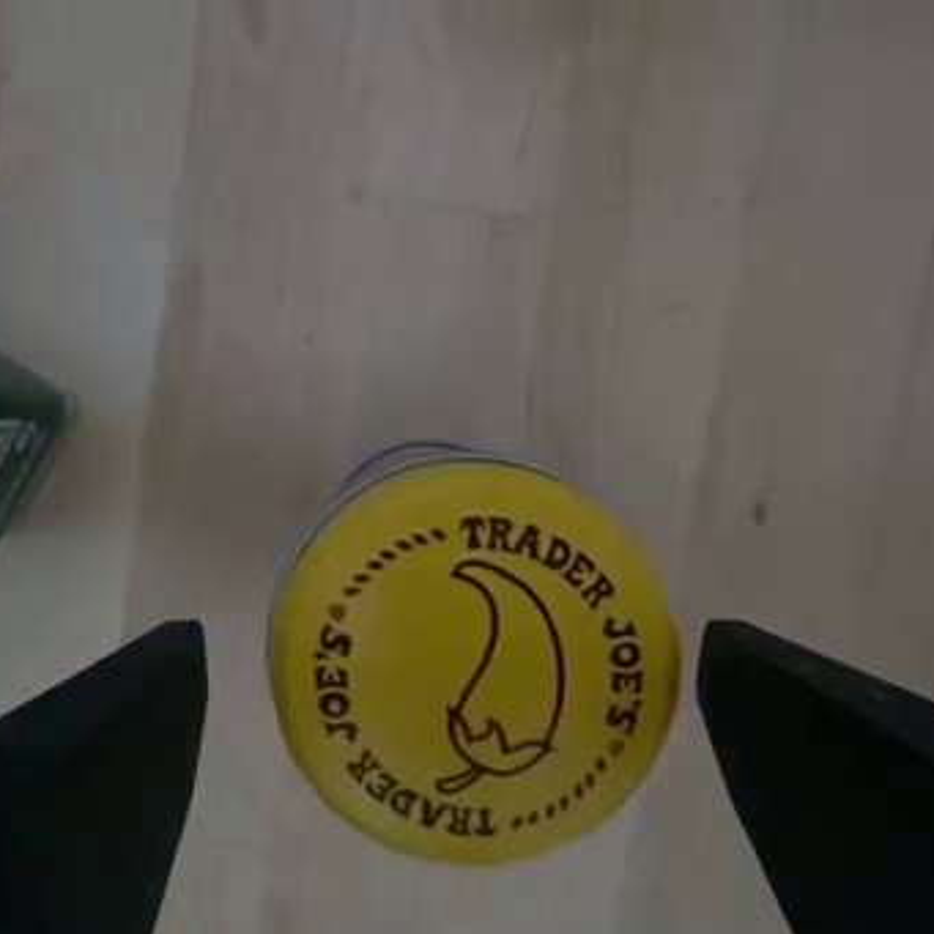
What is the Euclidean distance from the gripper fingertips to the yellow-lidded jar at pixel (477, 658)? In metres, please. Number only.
0.007
